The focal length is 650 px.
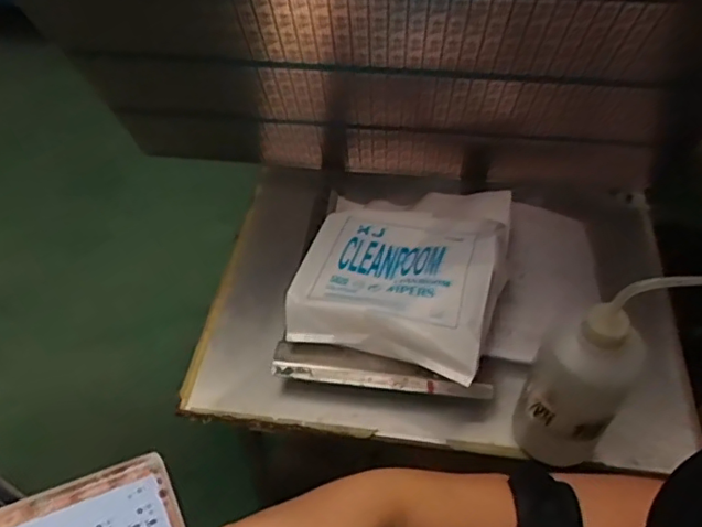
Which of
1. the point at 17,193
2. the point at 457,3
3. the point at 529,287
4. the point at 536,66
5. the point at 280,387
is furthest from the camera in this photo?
the point at 17,193

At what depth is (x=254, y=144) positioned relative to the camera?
74.1 centimetres

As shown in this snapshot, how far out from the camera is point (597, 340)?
45.8 cm

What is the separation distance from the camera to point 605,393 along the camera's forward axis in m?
0.478

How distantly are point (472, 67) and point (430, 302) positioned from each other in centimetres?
20.2

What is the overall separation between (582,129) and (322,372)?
1.171 feet

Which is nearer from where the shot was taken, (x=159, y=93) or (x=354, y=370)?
(x=354, y=370)

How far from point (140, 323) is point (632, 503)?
42.53 inches

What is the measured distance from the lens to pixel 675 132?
0.688 meters

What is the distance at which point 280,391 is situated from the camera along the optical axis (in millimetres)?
601

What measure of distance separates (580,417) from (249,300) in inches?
13.63

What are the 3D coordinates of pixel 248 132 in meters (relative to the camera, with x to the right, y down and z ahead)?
(-0.113, -0.144, 0.710)

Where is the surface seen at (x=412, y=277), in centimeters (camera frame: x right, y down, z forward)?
(5.5, 1.2, 57.7)

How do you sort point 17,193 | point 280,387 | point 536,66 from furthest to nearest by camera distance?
point 17,193
point 280,387
point 536,66

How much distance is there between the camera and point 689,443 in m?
0.579

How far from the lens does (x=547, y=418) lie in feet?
1.677

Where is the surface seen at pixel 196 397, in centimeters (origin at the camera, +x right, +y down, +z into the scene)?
(-14.3, 12.4, 59.7)

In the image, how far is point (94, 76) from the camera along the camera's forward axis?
620 millimetres

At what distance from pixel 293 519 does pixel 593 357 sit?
259 millimetres

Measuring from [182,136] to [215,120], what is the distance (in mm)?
61

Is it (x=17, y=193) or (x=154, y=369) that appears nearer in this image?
(x=154, y=369)

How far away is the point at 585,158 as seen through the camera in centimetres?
71.7

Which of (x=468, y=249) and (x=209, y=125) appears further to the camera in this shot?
(x=209, y=125)
